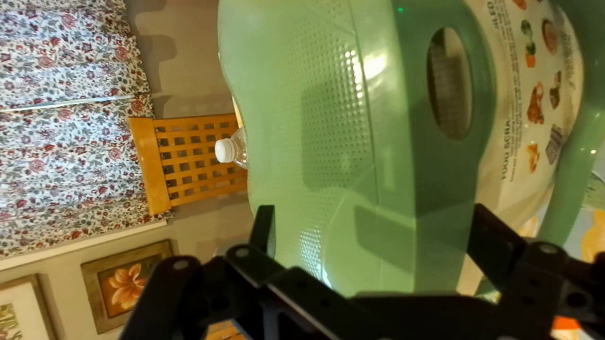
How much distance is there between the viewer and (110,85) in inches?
60.37

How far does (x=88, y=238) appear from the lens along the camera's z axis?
1461 mm

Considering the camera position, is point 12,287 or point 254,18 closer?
point 254,18

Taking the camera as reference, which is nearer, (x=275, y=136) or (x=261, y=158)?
(x=275, y=136)

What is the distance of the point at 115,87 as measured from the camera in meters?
1.54

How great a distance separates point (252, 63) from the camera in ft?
0.77

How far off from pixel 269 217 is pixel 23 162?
5.396 ft

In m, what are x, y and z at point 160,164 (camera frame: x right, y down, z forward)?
(-0.631, -0.034, 1.515)

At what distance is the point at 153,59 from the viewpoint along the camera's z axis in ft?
5.42

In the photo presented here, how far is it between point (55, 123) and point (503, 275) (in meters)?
1.72

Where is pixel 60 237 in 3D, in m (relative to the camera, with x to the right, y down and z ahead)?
(-0.993, 0.265, 1.412)

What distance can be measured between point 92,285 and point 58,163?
1.749 ft

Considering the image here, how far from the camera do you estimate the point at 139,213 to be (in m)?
1.57

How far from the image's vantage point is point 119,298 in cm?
152.8

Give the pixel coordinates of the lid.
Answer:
(321, 113)

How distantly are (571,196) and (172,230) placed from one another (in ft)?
5.46

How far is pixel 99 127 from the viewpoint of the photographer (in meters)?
1.51

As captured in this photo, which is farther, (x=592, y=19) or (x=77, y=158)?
(x=77, y=158)
